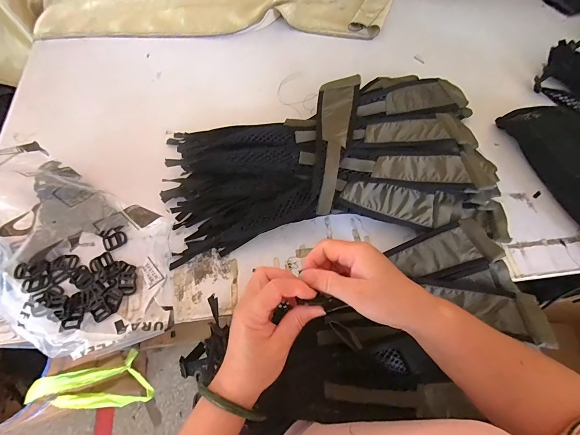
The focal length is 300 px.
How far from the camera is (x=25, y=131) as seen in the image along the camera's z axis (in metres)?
0.598

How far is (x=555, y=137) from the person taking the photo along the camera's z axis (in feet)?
1.781

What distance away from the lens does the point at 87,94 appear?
63.7 centimetres

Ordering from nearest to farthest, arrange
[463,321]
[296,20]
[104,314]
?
[463,321]
[104,314]
[296,20]

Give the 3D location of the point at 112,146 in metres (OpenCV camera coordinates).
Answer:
(-0.348, -0.139, 0.584)

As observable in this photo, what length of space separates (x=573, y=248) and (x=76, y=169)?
88.4cm

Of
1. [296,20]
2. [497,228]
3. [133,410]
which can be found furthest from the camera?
[133,410]

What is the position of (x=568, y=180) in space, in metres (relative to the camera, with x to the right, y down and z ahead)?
(0.508, -0.067, 0.545)

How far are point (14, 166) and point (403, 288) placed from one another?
0.618 m

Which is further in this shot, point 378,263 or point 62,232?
point 62,232

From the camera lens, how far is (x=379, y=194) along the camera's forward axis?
0.489m

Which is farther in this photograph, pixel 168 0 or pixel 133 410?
pixel 133 410

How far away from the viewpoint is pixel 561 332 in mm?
1236

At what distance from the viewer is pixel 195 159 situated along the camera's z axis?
53.4 cm

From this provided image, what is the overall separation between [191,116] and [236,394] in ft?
1.729

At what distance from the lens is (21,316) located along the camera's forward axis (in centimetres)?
39.4

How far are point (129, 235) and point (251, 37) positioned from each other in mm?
518

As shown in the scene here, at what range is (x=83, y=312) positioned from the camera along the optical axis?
45.5 cm

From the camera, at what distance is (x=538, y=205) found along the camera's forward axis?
21.01 inches

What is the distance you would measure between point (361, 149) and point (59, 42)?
75.3cm

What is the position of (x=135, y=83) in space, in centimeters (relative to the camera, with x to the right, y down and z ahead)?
(-33.5, -29.2, 64.7)

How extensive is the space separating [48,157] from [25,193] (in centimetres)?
7.8

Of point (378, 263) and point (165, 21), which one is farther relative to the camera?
point (165, 21)
